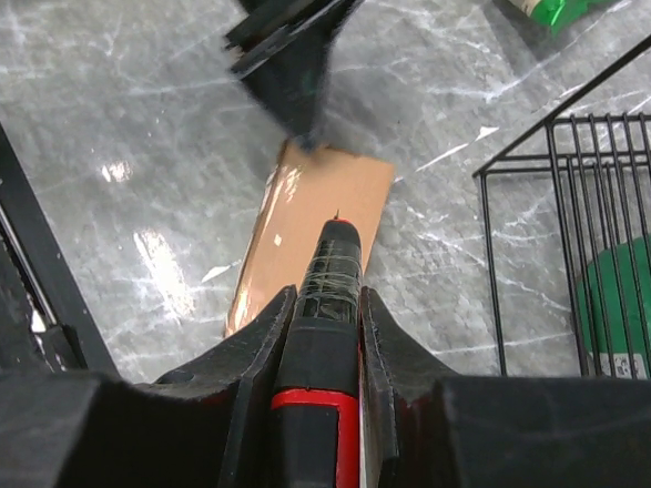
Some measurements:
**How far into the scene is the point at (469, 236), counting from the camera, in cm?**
Approximately 42.2 cm.

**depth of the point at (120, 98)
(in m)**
Roughly 0.428 m from the viewpoint.

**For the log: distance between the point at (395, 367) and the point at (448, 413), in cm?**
About 4.7 cm apart.

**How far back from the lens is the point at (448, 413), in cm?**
I'd estimate 3.4 cm.

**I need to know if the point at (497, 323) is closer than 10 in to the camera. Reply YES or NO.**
NO

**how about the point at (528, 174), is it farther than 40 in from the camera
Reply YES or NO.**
NO

